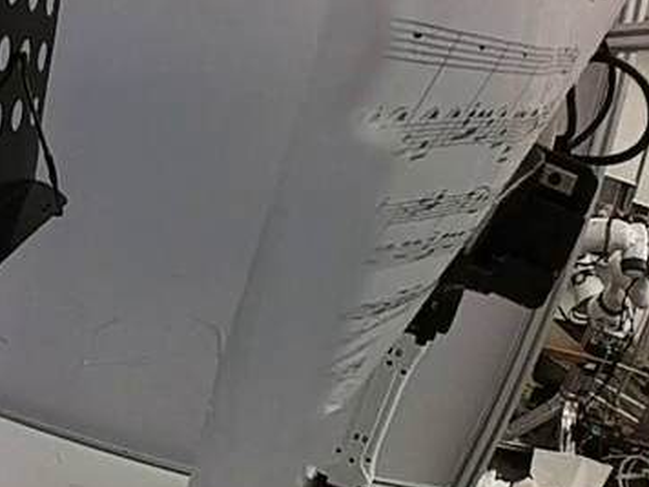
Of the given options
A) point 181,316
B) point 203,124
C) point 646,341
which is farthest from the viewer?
point 646,341

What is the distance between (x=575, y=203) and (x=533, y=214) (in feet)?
0.068

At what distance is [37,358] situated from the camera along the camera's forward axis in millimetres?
824

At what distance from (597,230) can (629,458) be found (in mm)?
1278

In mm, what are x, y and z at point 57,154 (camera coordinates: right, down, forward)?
(-348, -116, 753)

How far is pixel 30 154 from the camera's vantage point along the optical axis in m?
0.428

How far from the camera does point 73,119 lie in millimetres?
743

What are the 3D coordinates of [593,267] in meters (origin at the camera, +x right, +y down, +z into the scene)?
(1.165, 0.111, 2.524)

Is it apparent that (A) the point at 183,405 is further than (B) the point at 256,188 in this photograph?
Yes

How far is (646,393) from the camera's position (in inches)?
122.94

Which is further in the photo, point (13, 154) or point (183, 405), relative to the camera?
point (183, 405)

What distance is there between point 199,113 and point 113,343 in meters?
0.343

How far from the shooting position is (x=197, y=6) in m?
0.721

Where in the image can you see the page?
(447, 146)

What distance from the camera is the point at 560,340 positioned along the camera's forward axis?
7.659 ft

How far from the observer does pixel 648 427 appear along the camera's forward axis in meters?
2.843

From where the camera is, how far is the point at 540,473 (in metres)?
0.934

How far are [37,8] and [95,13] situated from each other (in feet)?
1.221
